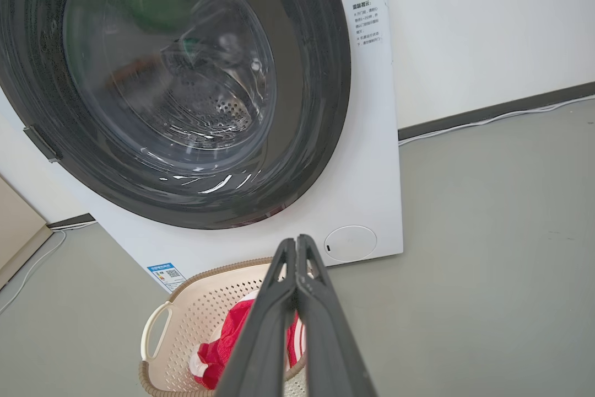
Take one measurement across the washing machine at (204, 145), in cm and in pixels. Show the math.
Actual size ~ 56.5 cm
Opposite edges: (35, 145), (396, 145)
Size in the image = 396 - 35 = 361 px
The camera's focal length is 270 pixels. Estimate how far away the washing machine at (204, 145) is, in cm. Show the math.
Depth = focal length * actual size / size in the image = 270 * 56.5 / 361 = 42.3 cm
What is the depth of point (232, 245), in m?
0.577
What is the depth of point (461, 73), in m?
0.783
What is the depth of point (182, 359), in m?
0.476
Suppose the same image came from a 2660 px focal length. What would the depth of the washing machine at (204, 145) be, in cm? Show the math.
Depth = focal length * actual size / size in the image = 2660 * 56.5 / 361 = 416.3 cm
